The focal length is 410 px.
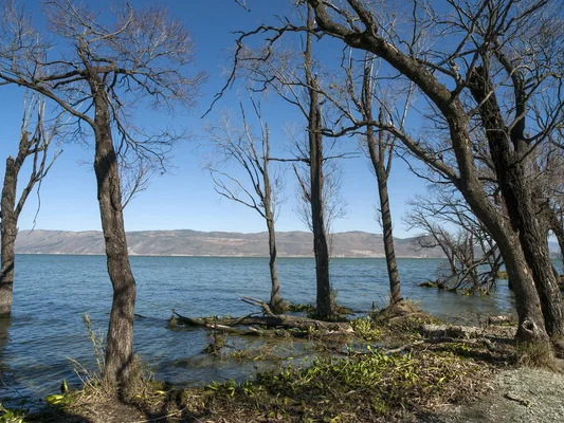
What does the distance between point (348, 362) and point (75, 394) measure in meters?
3.77

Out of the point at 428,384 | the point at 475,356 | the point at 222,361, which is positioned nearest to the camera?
the point at 428,384

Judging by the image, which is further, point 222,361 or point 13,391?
point 222,361

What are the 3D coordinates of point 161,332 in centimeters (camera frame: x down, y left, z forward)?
(367, 365, 1234)

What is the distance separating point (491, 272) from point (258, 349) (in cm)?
1359

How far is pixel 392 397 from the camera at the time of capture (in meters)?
4.86

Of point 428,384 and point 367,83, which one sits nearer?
point 428,384

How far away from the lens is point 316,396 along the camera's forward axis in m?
4.96

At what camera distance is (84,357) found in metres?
9.55

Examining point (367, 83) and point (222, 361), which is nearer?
point (222, 361)

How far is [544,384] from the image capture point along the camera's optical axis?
5357 millimetres

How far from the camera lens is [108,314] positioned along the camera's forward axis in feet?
55.8

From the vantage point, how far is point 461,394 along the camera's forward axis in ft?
16.6

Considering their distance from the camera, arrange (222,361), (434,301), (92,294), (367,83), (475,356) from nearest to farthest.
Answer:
(475,356)
(222,361)
(367,83)
(434,301)
(92,294)

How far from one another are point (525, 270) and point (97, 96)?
7.24m

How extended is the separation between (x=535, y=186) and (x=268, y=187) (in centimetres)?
947

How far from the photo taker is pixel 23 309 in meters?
18.2

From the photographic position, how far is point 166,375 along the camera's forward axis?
25.4 feet

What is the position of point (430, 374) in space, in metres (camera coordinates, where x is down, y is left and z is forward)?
(2.21, -2.00, 5.60)

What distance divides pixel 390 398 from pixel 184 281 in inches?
1379

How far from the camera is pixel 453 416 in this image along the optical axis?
4483 mm

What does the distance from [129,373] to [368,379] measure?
129 inches

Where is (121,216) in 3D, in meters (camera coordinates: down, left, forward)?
(0.07, 2.47, 6.24)
